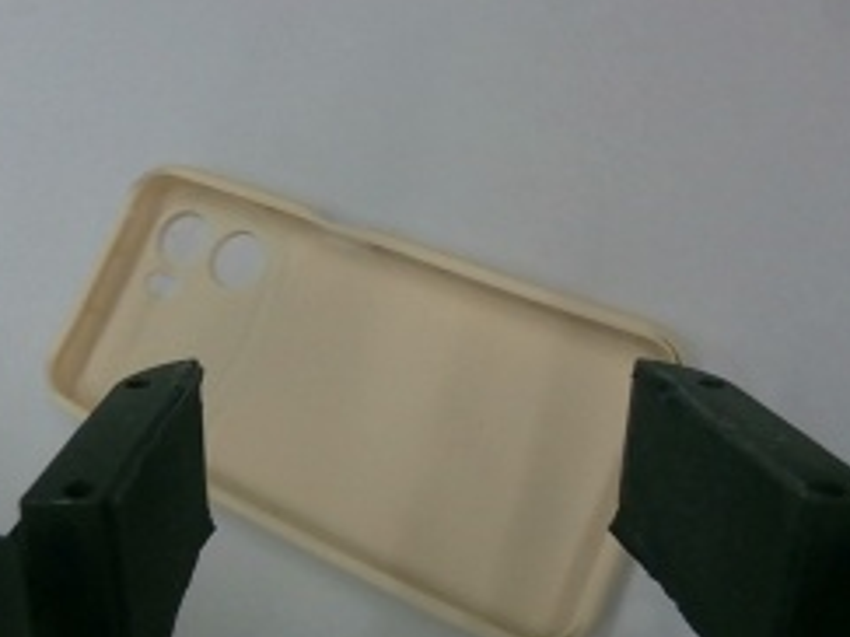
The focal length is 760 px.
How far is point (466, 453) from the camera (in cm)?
18.9
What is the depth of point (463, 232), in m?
0.205
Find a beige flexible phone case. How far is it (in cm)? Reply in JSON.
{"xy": [418, 386], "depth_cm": 19.8}
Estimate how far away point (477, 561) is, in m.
0.181
